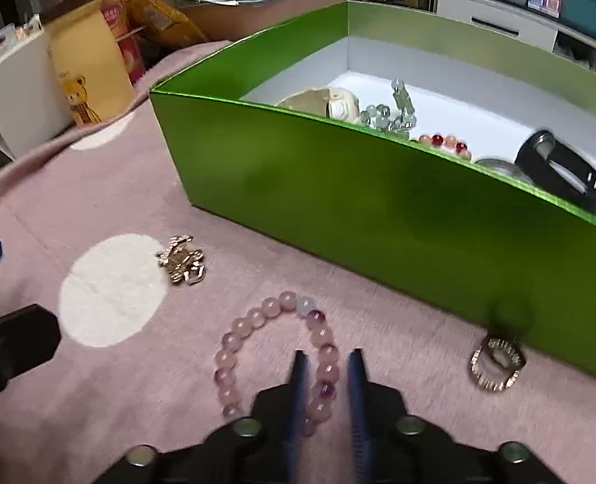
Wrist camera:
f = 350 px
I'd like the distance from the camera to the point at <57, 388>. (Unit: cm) ~12.4 cm.
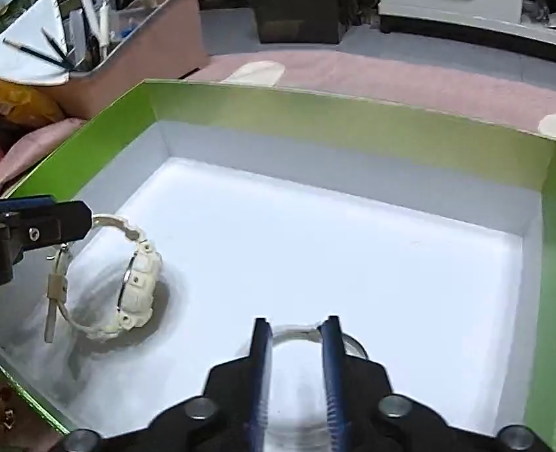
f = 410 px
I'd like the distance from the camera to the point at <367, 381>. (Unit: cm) ~8.9 cm.
